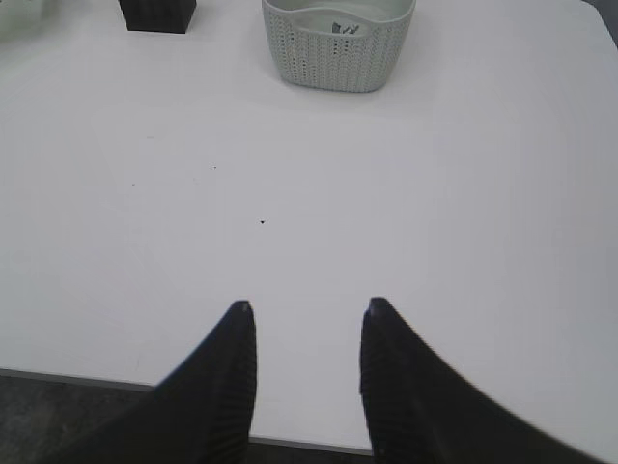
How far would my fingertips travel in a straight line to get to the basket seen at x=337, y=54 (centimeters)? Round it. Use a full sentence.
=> From the end effector fingertips to the basket seen at x=337, y=54 it is 39 cm.
